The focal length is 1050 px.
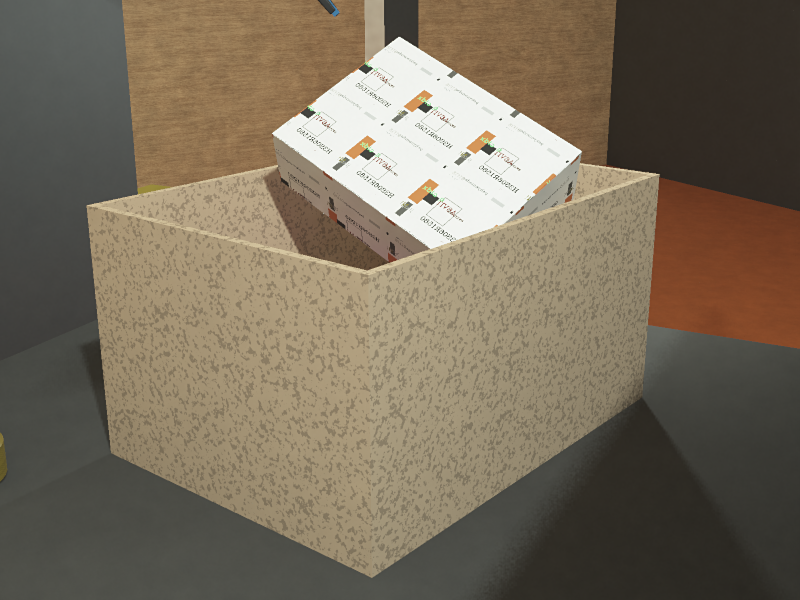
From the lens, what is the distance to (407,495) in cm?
74.5

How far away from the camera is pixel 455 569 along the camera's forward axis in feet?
2.432

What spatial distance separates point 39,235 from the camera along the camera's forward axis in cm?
137.6

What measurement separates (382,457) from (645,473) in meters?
0.273

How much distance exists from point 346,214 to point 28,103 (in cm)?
63.2

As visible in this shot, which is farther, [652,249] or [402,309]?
[652,249]

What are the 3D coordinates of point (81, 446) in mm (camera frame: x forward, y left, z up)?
(925, 280, -129)

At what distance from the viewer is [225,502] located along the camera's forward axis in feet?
2.696

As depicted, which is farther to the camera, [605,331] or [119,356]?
[605,331]

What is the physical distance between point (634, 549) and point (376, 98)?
430 mm

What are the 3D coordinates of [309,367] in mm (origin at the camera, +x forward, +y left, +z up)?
(719, 62, -46)

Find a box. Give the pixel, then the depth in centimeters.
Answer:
(420, 156), 87.5 centimeters

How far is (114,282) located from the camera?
0.845 metres

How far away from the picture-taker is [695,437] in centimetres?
94.0

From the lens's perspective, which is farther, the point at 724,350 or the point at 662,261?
the point at 662,261

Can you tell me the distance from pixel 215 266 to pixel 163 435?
0.176m

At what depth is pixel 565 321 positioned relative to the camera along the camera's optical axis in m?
0.873

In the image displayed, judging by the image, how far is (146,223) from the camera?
2.617 ft
